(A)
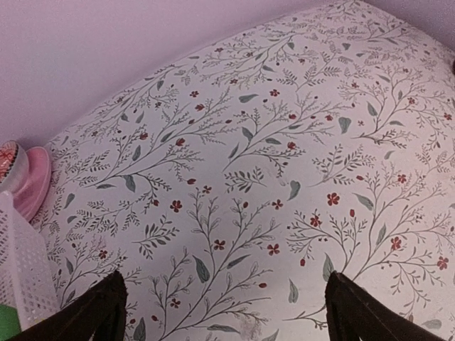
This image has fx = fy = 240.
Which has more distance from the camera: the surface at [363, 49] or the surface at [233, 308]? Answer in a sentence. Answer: The surface at [363, 49] is the more distant one.
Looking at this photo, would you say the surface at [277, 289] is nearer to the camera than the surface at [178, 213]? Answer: Yes
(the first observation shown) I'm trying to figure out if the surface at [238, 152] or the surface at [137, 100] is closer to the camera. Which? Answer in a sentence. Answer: The surface at [238, 152] is nearer.
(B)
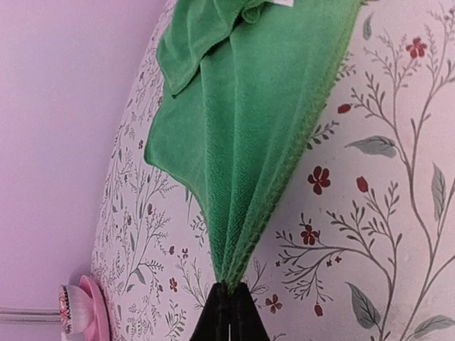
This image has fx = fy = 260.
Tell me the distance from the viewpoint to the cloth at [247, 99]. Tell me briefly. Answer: Around 19.7 cm.
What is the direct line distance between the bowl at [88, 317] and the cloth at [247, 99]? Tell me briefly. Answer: Just about 55.4 cm.
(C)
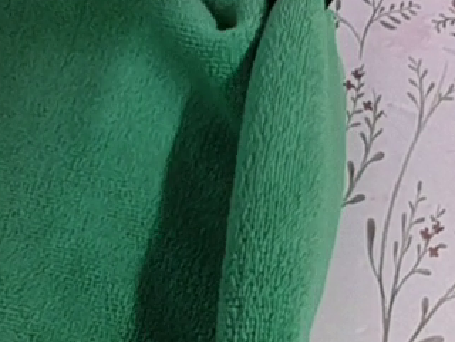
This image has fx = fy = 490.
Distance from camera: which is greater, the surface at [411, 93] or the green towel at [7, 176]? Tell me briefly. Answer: The surface at [411, 93].
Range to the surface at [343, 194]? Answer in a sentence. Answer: The depth is 14.8 cm.
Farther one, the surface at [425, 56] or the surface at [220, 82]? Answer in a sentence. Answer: The surface at [425, 56], it's more distant.
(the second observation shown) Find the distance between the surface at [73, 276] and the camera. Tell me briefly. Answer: 53.8 cm.
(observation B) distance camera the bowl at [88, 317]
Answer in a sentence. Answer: Its depth is about 44.4 cm.
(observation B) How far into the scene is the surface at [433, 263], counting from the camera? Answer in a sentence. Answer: That's 9.6 cm.
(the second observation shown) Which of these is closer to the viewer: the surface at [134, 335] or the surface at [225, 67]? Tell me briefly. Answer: Going with the surface at [225, 67].
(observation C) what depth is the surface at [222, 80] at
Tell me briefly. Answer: Roughly 12.8 cm.
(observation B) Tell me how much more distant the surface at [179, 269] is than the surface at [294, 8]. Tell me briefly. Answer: Close to 7.5 cm.
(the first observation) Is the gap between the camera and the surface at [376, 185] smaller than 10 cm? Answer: No
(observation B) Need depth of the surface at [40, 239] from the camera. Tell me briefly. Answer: Somewhere near 46.0 cm.
